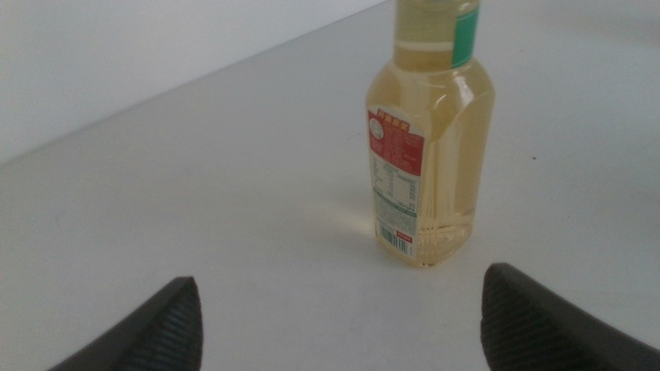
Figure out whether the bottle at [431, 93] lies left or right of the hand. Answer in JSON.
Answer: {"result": "right"}
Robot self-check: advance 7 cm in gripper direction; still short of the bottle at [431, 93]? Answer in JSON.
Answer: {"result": true}
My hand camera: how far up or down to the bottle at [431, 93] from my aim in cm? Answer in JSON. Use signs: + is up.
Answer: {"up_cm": 3.1}
